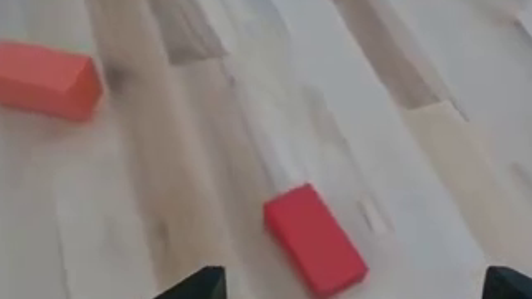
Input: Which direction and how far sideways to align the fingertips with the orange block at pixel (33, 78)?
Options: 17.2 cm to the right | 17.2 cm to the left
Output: 17.2 cm to the left
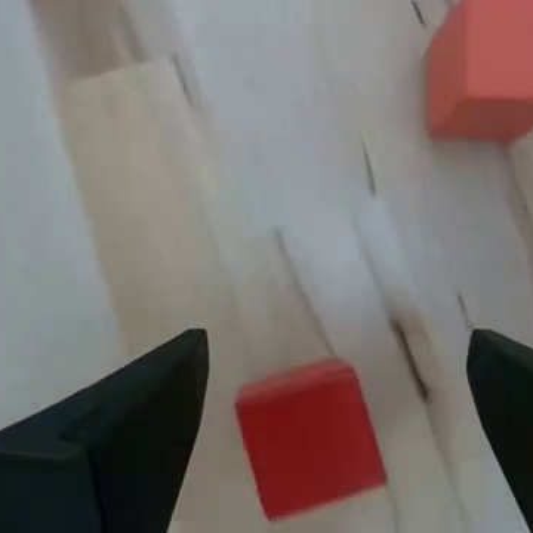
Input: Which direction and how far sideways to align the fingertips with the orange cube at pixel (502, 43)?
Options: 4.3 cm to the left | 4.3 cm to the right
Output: 4.3 cm to the right
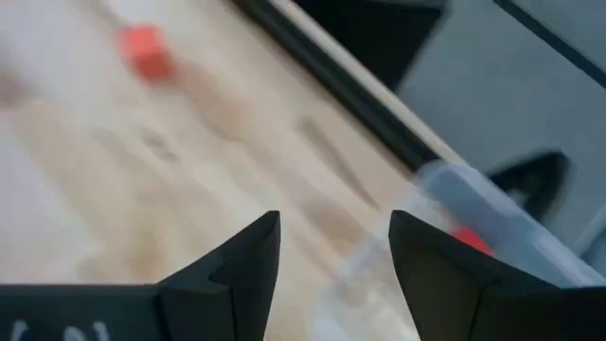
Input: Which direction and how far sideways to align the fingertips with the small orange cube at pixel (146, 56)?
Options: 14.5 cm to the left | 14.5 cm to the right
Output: 14.5 cm to the left
